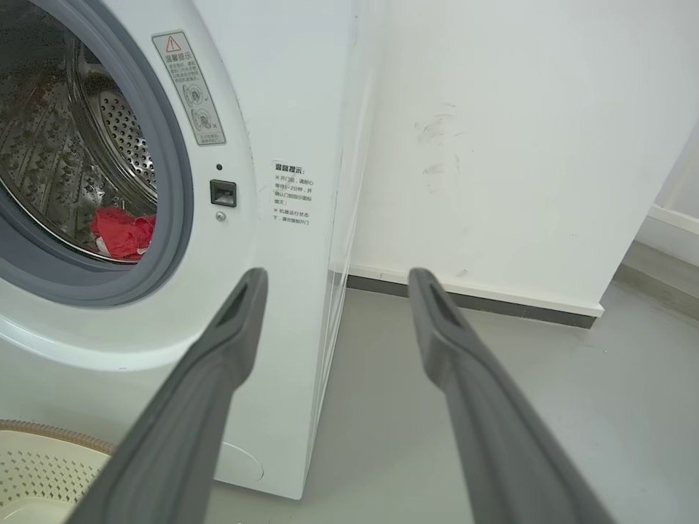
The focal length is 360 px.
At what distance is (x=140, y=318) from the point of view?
39.6 centimetres

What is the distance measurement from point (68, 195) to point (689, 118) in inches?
44.78

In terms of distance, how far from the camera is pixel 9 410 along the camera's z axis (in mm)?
514

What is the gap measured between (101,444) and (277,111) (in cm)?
45.1

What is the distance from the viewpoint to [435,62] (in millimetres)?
722

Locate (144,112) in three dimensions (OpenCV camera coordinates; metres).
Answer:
(-0.161, -0.118, 0.271)

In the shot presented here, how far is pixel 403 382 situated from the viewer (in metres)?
0.767

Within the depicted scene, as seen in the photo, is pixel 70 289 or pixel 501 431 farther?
pixel 70 289

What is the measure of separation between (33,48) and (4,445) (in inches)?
22.43

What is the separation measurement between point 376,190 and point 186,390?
842 millimetres

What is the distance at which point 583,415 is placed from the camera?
747 mm

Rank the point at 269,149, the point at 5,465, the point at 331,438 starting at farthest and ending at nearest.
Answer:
the point at 331,438 > the point at 5,465 > the point at 269,149

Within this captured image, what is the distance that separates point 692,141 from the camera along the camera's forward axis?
1.161 metres

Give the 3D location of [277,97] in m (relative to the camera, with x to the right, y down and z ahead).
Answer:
(-0.050, -0.113, 0.241)

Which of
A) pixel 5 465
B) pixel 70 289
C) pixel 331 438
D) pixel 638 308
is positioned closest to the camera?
pixel 70 289

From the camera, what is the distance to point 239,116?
0.264 metres

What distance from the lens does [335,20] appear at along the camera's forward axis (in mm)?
215

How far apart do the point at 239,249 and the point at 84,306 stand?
0.225 metres

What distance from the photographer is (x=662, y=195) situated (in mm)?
1261

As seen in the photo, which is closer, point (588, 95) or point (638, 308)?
point (588, 95)

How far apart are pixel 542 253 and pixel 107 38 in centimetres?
92.7

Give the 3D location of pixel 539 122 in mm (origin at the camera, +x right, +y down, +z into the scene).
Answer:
(394, -290, 753)

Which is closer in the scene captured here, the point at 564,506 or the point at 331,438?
the point at 564,506
